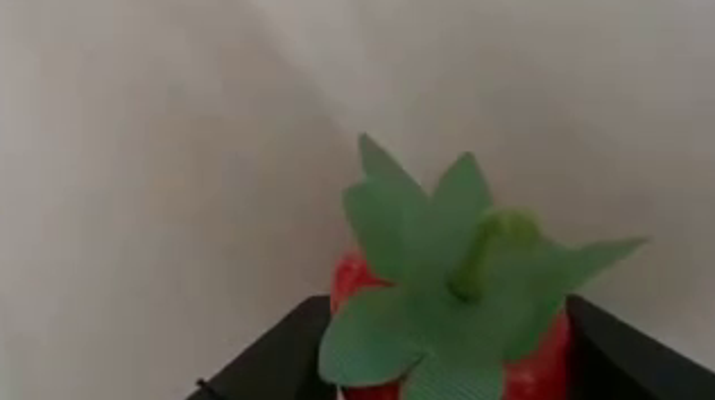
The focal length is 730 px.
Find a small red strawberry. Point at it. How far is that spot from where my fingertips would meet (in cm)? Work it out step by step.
Where the fingertips would meet: pixel (439, 325), depth ≈ 10.9 cm
Small red strawberry: pixel (451, 353), depth ≈ 8.0 cm
Ahead = object depth - fingertip depth = 8.0 - 10.9 = -2.9 cm
Right of the fingertips ≈ -0.1 cm
Down from the fingertips ≈ -0.2 cm
Straight-line distance = √(ahead² + right² + down²) = √((-2.9)² + (-0.1)² + (-0.2)²) = 2.9 cm
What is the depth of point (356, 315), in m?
0.083
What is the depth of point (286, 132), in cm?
11.0
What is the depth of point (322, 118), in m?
0.109
